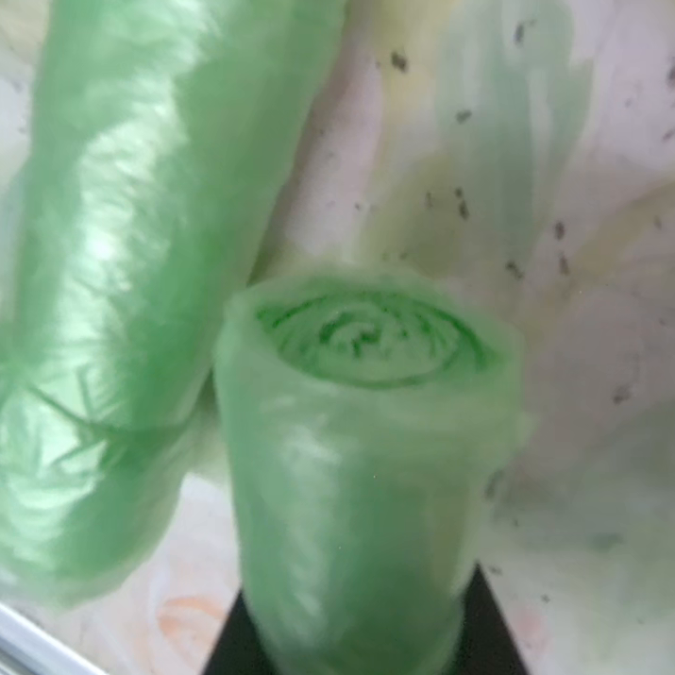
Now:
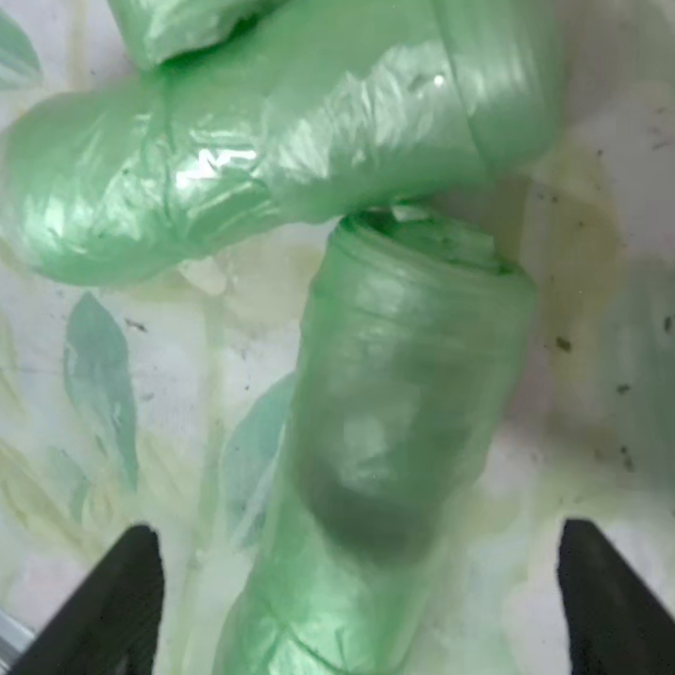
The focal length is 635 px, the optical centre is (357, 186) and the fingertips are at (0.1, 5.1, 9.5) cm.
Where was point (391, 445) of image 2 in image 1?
[150, 120]
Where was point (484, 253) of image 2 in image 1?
out of view
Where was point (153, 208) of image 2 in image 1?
out of view
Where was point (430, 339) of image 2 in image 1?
out of view
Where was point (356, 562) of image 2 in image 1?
[103, 278]
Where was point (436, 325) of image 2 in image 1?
out of view
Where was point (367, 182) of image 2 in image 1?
out of view
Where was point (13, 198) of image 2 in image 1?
out of view
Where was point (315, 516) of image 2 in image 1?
[53, 220]
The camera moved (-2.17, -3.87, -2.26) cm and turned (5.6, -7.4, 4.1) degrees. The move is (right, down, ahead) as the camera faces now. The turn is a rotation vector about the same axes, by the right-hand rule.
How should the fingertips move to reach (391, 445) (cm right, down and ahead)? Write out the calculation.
Same point in image 1: (150, 120)
Lens distortion: small, but non-square pixels can throw off triangulation
Estimated depth ≈ 10.7 cm
Right of the camera ≈ 0.6 cm
Down from the camera ≈ 4.1 cm
From the fingertips = (right, down, depth) - fingertips = (0.6, 4.1, 10.7) - (0.1, 5.1, 9.5) = (0.5, -1.0, 1.2) cm
Between the fingers? no
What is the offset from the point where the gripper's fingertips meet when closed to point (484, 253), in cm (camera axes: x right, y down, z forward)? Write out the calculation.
Same point in image 1: out of view, so can't triangulate
Estimated depth ≈ 11.1 cm
Right of the camera = (x - centre x) · depth / focal length = (484 - 357) · 11.1 / 635 = 2.2 cm
Down from the camera = (y - centre y) · depth / focal length = (253 - 186) · 11.1 / 635 = 1.2 cm
From the fingertips = (right, down, depth) - fingertips = (2.2, 1.2, 11.1) - (0.1, 5.1, 9.5) = (2.1, -3.9, 1.6) cm
Between the fingers? no
